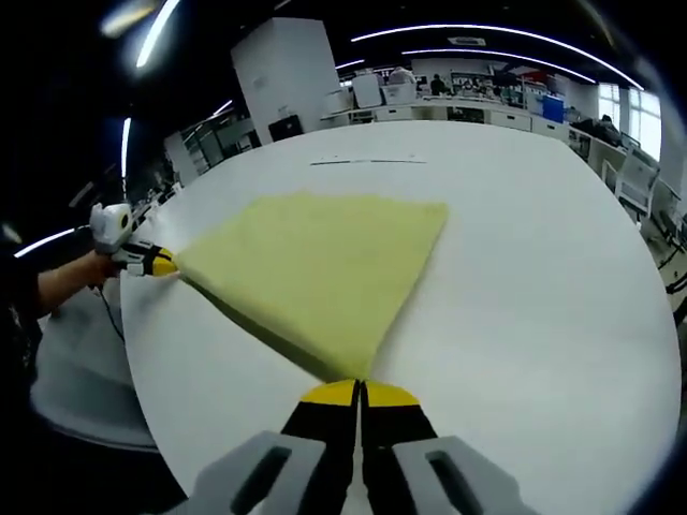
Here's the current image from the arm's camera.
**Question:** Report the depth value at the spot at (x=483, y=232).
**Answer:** 0.210m

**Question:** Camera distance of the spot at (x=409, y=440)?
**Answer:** 0.060m

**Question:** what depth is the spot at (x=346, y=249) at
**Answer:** 0.217m

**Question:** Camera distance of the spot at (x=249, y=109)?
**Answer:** 2.407m

